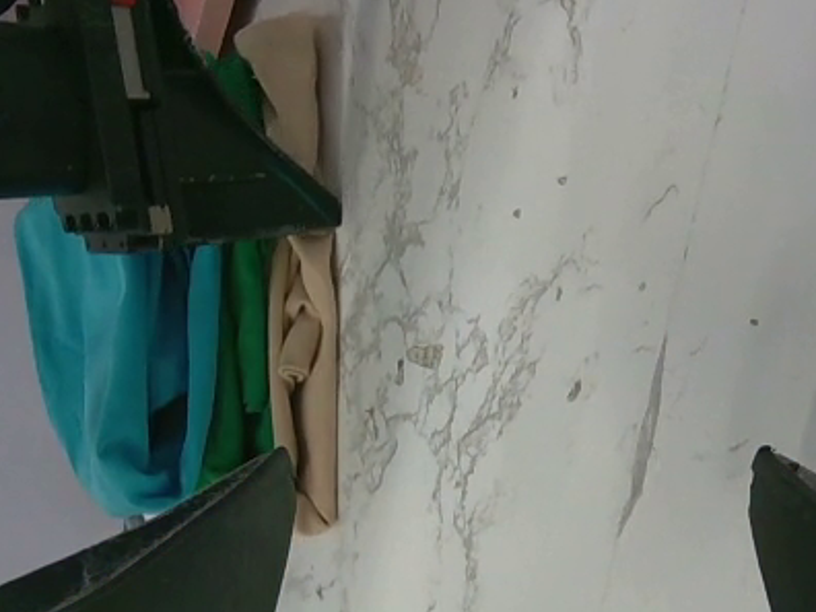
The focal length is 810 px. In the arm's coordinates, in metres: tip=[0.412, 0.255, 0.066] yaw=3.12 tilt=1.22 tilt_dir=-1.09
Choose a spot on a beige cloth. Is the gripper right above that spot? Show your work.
Beige cloth: pixel (277, 48)
Where the gripper would land: (711, 466)
Offset right in the image ~ -0.211 m
Offset up in the image ~ 0.176 m
Image right, in the arm's axes = (cos(yaw), sin(yaw)) = (cos(3.12), sin(3.12)) = (-1.000, 0.022)
Image up, in the arm's axes = (-sin(yaw), cos(yaw)) = (-0.022, -1.000)
Move = offset right * image right + offset up * image up = -0.211 * (-1.000, 0.022) + 0.176 * (-0.022, -1.000) = (0.207, -0.181) m
New position = tip + move = (0.412, 0.255) + (0.207, -0.181) = (0.619, 0.074) m
Length of the move = sqrt(0.207**2 + (-0.181)**2) = 0.275 m
Lined up (within 0.02 m)? 0.275 >= 0.02, so no
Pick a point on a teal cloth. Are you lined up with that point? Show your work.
Teal cloth: pixel (126, 326)
Where the gripper would land: (711, 466)
Offset right in the image ~ -0.254 m
Offset up in the image ~ 0.056 m
Image right, in the arm's axes = (cos(yaw), sin(yaw)) = (cos(3.12), sin(3.12)) = (-1.000, 0.022)
Image up, in the arm's axes = (-sin(yaw), cos(yaw)) = (-0.022, -1.000)
Move = offset right * image right + offset up * image up = -0.254 * (-1.000, 0.022) + 0.056 * (-0.022, -1.000) = (0.253, -0.062) m
New position = tip + move = (0.412, 0.255) + (0.253, -0.062) = (0.665, 0.193) m
Length of the move = sqrt(0.253**2 + (-0.062)**2) = 0.260 m
Lined up (within 0.02 m)? 0.260 >= 0.02, so no
